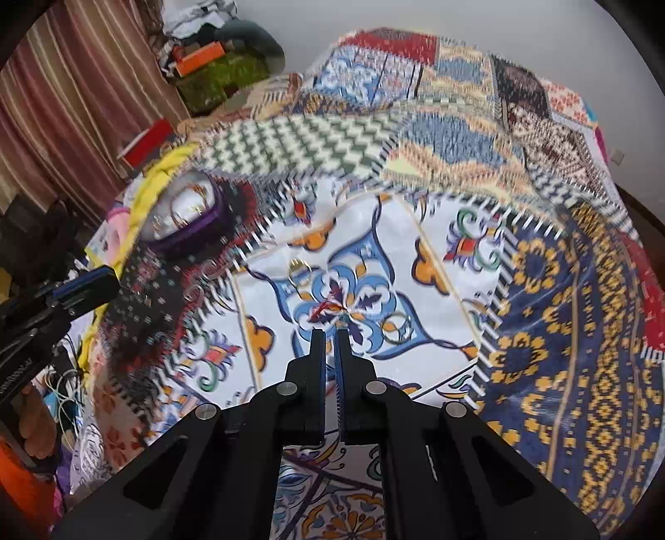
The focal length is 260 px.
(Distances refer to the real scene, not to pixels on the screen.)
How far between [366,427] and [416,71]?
63.5cm

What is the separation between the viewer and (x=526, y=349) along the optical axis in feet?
0.397

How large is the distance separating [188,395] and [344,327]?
0.403 ft

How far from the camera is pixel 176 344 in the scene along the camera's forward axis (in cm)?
17.2

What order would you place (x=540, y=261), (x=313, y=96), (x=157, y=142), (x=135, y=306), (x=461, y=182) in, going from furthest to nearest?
(x=157, y=142), (x=313, y=96), (x=135, y=306), (x=461, y=182), (x=540, y=261)

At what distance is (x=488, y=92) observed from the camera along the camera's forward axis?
1.125 ft

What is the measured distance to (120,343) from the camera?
0.611ft

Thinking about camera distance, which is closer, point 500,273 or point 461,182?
point 500,273

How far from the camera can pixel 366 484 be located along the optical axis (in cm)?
11.0

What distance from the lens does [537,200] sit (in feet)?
0.559

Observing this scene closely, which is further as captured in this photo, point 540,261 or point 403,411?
point 540,261

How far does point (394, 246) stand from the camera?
17.2 centimetres

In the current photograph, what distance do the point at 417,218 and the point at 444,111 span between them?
0.756 feet

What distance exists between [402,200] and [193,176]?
22.3 centimetres

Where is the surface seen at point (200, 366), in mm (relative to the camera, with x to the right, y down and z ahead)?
(-89, 67, 163)

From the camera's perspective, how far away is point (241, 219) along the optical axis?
23.5 cm

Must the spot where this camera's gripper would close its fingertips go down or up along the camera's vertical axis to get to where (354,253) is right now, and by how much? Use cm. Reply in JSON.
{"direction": "up", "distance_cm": 5.2}

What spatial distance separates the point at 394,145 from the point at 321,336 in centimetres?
19.3

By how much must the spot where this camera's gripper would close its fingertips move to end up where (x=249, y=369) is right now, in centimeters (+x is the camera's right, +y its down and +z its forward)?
(-5.1, 2.7, 3.0)

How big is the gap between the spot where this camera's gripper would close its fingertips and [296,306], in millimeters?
54

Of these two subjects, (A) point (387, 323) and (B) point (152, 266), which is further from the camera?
(B) point (152, 266)

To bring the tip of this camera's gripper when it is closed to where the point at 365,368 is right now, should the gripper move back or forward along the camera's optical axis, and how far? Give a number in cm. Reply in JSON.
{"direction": "back", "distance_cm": 3.8}

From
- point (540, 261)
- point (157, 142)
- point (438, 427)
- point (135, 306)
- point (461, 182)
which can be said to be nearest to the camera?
point (438, 427)

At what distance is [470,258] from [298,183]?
0.521 ft

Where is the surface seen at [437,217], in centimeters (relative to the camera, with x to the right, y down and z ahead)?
(8.0, -4.0, 16.5)

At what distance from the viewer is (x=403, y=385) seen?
0.453 ft

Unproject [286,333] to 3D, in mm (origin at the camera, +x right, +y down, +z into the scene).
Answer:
(-25, 39, 168)
